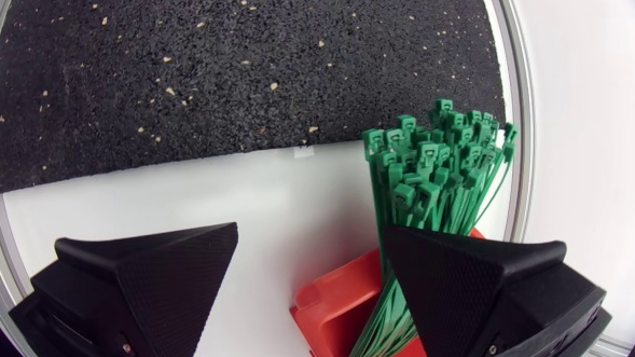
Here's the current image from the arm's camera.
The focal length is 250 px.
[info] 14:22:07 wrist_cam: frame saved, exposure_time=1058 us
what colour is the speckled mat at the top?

it's black with small light-coloured flecks.

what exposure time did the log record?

1058 us

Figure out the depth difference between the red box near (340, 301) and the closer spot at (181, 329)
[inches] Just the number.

2.4

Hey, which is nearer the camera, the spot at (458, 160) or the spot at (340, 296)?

spot at (458, 160)

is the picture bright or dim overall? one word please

bright

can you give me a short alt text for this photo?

gripper over cable ties in a bin

